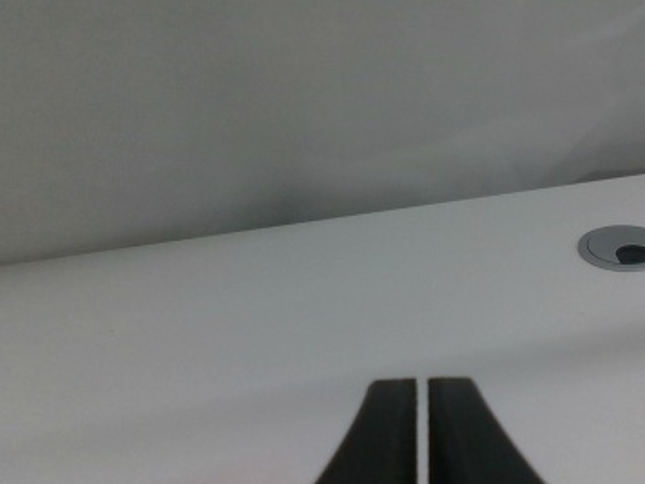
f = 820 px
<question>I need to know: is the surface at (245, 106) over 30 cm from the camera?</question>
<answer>Yes.</answer>
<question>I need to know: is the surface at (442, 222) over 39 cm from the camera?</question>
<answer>Yes.</answer>
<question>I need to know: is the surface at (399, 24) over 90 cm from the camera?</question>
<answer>No.</answer>
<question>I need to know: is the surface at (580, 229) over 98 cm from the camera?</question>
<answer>No.</answer>
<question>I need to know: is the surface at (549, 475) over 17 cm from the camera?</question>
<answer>Yes.</answer>
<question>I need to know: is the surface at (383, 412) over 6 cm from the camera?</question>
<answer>Yes.</answer>
